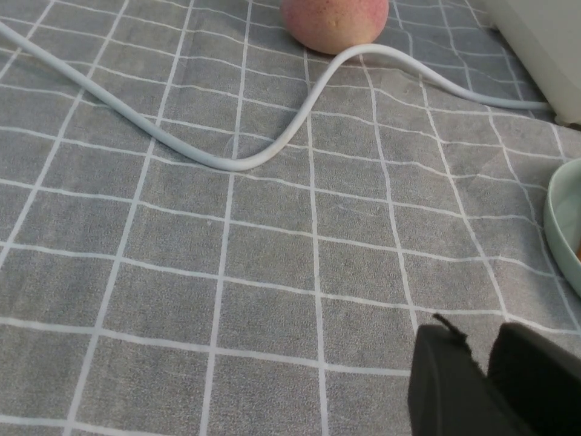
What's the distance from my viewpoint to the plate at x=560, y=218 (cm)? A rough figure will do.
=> 35
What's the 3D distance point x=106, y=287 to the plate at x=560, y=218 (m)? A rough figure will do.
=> 0.27
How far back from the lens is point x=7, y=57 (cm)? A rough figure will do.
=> 32
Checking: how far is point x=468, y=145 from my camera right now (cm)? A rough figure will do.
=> 39
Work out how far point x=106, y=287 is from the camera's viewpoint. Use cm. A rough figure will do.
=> 23
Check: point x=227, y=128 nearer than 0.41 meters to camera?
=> yes
